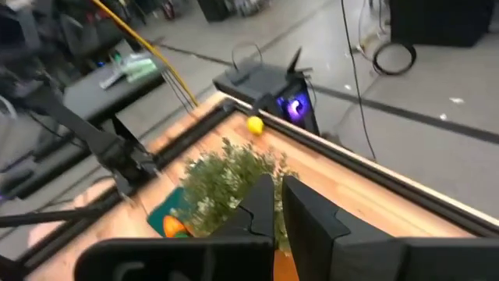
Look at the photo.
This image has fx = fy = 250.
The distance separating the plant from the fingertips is 0.222 metres.
